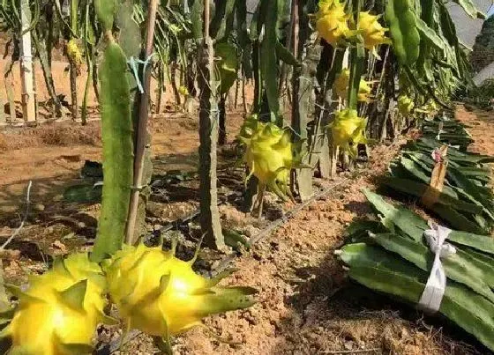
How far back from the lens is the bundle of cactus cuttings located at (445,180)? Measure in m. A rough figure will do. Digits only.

2.50

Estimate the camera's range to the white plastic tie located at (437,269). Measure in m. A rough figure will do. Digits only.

1.59

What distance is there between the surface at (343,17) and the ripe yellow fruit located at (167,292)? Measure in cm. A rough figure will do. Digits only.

73

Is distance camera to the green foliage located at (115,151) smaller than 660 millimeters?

no

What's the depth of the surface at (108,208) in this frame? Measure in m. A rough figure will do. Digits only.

1.05

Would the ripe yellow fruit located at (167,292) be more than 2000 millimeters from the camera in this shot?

no

